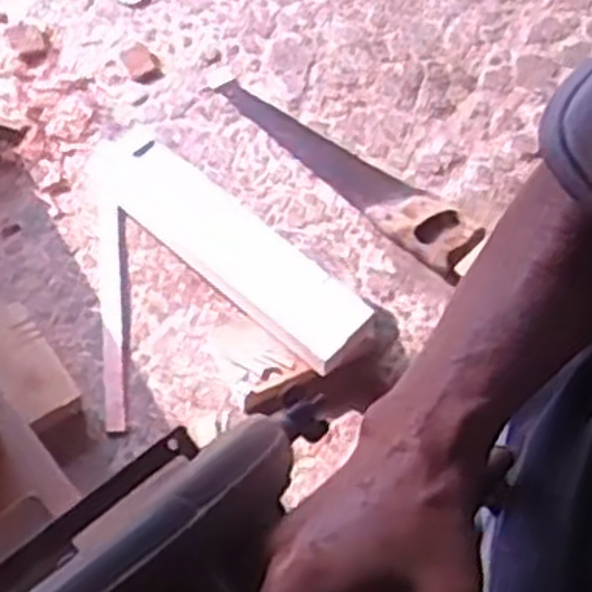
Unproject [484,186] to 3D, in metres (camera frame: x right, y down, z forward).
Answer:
(0.326, -0.189, 1.693)

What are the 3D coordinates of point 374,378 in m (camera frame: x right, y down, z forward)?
(0.120, 0.127, 1.513)

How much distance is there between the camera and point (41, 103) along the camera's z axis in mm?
1648

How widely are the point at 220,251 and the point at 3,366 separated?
36.7cm

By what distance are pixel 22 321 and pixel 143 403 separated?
21.7cm

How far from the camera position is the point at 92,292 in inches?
60.44

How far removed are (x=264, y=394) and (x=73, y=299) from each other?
34.1 centimetres

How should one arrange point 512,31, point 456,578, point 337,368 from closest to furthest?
point 456,578 < point 337,368 < point 512,31

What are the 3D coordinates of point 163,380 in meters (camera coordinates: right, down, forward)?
(-0.202, 0.128, 1.487)

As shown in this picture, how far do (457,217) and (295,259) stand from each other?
31.1cm

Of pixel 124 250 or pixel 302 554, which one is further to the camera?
pixel 124 250

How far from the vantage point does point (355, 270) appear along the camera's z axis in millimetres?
1611

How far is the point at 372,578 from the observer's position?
14.23 inches

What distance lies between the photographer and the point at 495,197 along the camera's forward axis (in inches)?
65.89

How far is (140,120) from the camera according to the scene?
1.664m

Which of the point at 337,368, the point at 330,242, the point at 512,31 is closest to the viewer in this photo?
the point at 337,368

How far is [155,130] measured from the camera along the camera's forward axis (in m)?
1.651

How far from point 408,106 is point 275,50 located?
0.262 m

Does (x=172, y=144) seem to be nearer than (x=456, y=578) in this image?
No

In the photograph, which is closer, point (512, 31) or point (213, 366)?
point (213, 366)

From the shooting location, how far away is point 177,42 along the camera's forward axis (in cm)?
174.8

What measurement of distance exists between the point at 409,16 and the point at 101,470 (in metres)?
1.010

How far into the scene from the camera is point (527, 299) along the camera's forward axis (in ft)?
1.422
